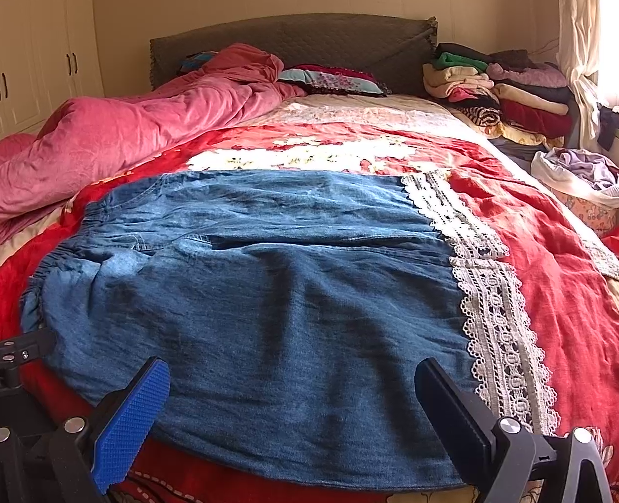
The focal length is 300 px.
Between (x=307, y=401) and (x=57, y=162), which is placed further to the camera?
(x=57, y=162)

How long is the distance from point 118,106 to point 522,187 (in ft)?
2.64

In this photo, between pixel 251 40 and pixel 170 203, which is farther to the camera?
pixel 251 40

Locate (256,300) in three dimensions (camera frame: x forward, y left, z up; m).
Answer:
(0.228, 0.040, -0.037)

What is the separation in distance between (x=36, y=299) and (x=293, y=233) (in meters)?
0.28

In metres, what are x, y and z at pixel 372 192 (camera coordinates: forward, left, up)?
(0.384, -0.081, 0.077)

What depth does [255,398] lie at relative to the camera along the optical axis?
169mm

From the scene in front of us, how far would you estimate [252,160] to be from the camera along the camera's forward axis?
0.49 metres

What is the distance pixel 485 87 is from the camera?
1.32 m

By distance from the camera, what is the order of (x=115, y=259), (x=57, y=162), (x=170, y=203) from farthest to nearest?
(x=57, y=162) → (x=170, y=203) → (x=115, y=259)

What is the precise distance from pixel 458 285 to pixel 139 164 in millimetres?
662

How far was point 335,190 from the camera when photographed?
1.255ft

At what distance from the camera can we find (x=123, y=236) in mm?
309

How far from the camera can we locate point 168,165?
1.794 ft

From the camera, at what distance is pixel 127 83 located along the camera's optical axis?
2.12 m

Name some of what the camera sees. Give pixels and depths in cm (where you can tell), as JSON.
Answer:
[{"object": "crumpled pink quilt", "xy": [112, 148], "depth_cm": 51.9}, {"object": "pants", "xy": [270, 297], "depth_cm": 22.7}, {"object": "white laundry basket", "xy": [586, 179]}, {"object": "white lace cuffs", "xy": [492, 308]}]

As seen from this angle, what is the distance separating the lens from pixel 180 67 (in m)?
1.85

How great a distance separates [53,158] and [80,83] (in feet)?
8.31
